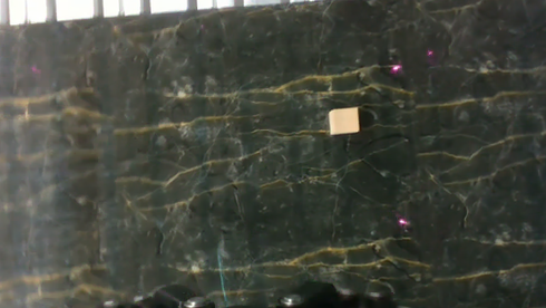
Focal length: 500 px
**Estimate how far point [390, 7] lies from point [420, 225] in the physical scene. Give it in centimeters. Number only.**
18.7

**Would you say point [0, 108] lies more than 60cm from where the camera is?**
nope

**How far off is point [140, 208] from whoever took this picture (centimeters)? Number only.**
41.9

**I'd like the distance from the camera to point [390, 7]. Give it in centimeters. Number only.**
43.2

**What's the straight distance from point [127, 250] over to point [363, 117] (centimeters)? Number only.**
22.8

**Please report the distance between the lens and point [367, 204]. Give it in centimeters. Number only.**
42.8

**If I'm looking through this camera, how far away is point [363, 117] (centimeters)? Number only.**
42.9

